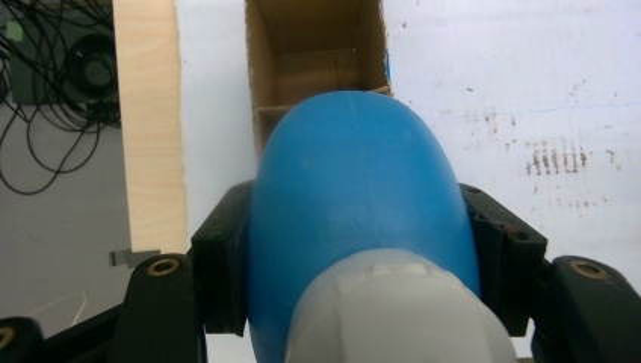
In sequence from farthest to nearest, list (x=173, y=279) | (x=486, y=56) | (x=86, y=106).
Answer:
(x=86, y=106) → (x=486, y=56) → (x=173, y=279)

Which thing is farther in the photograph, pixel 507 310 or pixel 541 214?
pixel 541 214

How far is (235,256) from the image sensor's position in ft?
0.249

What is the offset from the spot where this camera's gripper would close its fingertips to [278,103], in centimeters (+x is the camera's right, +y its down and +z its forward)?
(-5.9, -10.0, 27.3)

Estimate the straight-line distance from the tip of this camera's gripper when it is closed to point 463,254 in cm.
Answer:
4.4

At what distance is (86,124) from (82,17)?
34.5 cm

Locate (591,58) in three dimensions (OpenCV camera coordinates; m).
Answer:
(0.323, -0.147, 0.388)

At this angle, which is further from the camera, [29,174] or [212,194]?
[29,174]

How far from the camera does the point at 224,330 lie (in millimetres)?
78

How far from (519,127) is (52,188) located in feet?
4.487

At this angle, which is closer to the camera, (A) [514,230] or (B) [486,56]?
(A) [514,230]

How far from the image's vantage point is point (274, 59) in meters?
0.374

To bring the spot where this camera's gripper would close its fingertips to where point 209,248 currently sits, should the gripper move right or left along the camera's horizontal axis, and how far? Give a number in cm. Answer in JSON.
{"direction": "left", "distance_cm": 3.4}

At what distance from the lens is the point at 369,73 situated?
1.015 ft

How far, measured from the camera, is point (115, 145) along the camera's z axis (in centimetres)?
110.4

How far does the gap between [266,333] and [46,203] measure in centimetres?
139.6

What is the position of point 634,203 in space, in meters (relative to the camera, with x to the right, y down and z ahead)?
(0.375, 0.026, 0.390)

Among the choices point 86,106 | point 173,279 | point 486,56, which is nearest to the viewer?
point 173,279

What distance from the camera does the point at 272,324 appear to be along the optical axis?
0.072 meters

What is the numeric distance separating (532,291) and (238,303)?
0.068 metres

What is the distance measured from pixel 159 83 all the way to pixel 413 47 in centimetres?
32.2

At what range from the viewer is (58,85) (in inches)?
42.18

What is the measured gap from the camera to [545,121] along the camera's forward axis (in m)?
0.391

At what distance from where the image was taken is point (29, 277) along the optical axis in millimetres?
1118

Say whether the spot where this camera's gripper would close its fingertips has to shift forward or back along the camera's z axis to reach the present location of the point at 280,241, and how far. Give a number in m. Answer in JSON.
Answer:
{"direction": "back", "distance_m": 0.039}

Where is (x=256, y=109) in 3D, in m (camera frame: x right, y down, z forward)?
(-0.046, -0.051, 0.232)

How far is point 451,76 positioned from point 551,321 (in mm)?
377
